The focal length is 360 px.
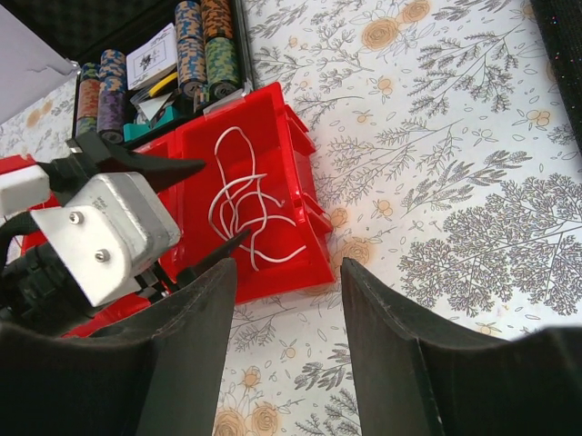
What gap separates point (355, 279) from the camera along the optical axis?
0.118 meters

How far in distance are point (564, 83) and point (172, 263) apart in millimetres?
349

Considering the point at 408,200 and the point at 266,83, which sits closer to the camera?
the point at 408,200

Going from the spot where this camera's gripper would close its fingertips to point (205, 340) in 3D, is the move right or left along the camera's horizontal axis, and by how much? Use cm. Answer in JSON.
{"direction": "left", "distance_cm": 2.2}

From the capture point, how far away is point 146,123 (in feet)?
1.537

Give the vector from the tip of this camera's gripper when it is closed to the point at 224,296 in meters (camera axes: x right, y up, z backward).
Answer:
(-0.022, -0.006, 0.027)

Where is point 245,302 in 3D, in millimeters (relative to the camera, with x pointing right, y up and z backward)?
(-42, -75, -333)

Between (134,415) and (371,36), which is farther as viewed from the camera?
(371,36)

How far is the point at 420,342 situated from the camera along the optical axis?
6.4cm

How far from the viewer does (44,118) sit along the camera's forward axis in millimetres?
648

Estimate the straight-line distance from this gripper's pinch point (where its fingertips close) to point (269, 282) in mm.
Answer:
169

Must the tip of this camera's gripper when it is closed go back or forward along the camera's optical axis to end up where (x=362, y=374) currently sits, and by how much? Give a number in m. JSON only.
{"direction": "back", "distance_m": 0.043}

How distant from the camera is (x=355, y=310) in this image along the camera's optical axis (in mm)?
118

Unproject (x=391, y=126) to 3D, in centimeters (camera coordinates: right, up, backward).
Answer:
(9.7, 9.3, -34.6)

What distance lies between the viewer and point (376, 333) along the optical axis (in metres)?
0.088

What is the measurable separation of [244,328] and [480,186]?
25.3cm

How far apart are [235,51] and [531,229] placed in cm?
36.2

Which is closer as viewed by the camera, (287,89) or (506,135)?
(506,135)

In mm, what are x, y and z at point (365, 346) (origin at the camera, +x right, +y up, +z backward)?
(21, -35, -101)

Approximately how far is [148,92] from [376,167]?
1.092 feet

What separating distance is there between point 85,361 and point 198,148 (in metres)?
0.340

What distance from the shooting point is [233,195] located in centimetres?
38.8

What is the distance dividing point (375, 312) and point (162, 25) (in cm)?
55.7

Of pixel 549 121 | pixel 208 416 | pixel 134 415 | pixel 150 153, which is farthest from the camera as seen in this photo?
pixel 150 153

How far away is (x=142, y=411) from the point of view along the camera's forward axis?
62mm

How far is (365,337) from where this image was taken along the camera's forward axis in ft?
0.332

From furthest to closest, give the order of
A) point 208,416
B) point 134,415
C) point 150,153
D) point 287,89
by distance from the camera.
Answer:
point 287,89, point 150,153, point 208,416, point 134,415
